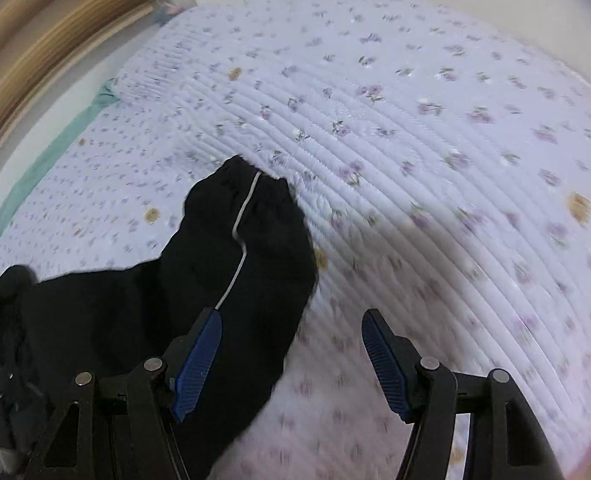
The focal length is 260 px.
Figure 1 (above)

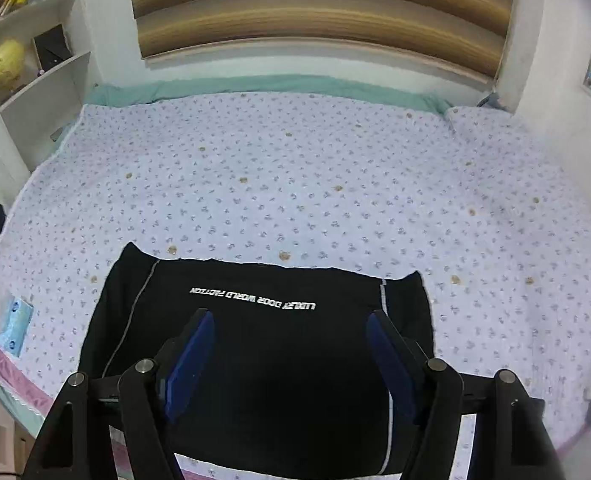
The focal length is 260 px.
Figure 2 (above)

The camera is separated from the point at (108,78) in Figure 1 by forty-nine centimetres.
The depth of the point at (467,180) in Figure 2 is fifty-three centimetres.
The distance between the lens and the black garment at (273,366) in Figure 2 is twenty-seven centimetres.
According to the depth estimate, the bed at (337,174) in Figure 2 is fifty-five centimetres from the camera.
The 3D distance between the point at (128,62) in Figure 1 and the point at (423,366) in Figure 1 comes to eighty-seven centimetres.
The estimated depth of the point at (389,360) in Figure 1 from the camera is eight centimetres.
